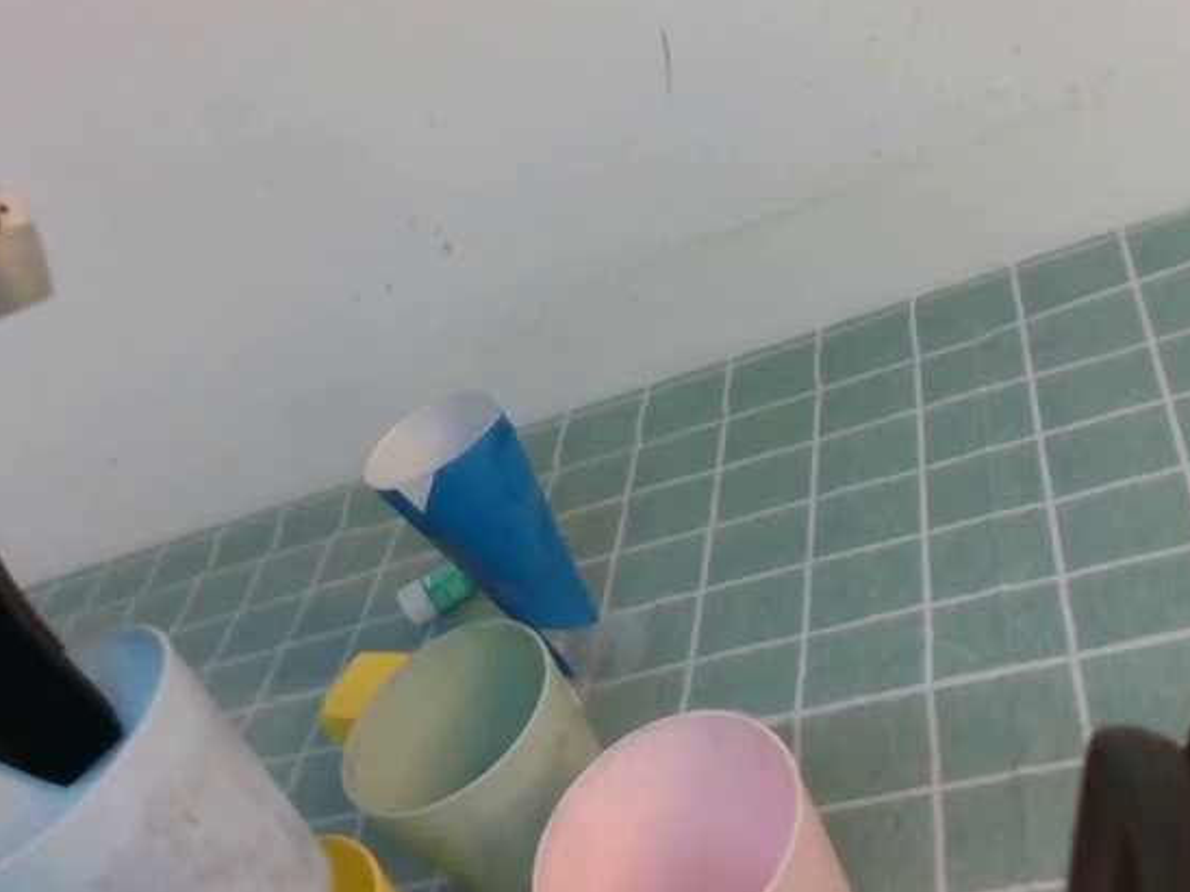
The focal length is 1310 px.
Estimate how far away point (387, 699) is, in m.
0.457
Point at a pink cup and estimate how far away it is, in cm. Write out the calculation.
Pixel: (678, 856)
Edges: (541, 835), (826, 835)
Size in the image = 826 - 541 = 285 px
Real size ≈ 7.9 cm
Distance from the camera = focal length · real size / size in the image = 1310 · 7.9 / 285 = 36.3 cm
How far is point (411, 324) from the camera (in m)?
0.717
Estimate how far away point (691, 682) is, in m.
0.519
